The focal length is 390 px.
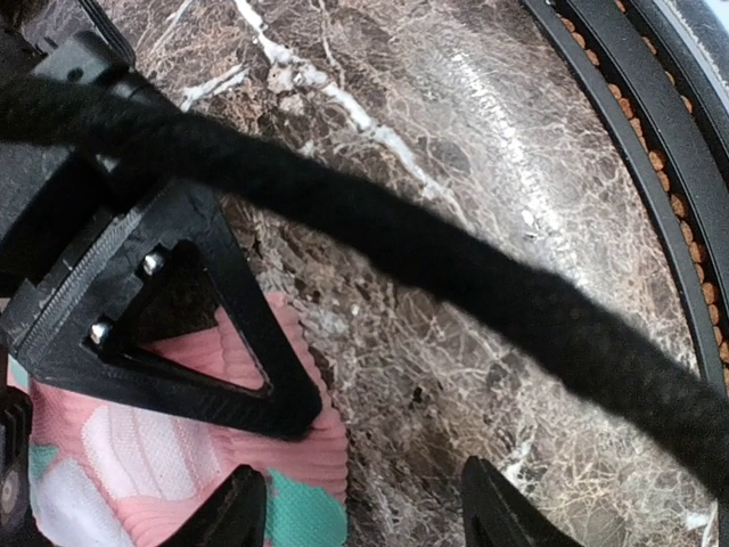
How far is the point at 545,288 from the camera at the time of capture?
11.4cm

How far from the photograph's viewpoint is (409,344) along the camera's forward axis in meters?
0.124

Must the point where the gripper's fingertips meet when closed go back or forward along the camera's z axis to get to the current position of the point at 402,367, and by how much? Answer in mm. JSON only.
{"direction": "forward", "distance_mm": 32}

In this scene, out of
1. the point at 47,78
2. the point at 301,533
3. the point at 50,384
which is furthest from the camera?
the point at 301,533

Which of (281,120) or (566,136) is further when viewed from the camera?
(281,120)

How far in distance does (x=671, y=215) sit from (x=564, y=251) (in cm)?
4.5

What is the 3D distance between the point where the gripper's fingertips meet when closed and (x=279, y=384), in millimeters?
35

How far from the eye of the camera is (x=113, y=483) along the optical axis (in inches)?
4.24

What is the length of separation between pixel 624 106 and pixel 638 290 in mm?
67

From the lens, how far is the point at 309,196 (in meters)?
0.133

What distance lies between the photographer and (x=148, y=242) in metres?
0.079

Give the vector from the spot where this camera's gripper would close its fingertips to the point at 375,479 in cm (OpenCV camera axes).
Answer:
(0.5, 1.8, 3.3)

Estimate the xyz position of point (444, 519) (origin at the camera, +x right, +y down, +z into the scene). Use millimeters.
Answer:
(32, 87, 119)

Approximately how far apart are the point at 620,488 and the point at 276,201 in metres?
0.164

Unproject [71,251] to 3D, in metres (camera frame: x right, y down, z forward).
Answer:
(-0.063, -0.005, 0.071)

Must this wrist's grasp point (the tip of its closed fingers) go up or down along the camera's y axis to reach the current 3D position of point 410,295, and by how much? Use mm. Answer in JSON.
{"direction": "up", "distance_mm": 47}

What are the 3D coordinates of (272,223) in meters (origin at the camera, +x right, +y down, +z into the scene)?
(-0.029, -0.018, 0.136)

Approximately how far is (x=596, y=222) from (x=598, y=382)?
0.171 ft

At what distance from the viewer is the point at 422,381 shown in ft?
0.402

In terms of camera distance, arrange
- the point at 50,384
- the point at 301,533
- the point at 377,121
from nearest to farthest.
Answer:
the point at 50,384 → the point at 301,533 → the point at 377,121

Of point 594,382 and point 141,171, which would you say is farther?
point 594,382

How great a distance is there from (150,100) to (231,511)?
0.082 m

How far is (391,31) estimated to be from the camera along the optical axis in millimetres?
127

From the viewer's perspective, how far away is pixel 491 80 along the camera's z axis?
0.118 metres

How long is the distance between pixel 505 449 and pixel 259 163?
0.435 ft

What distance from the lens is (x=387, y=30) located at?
12.7 cm
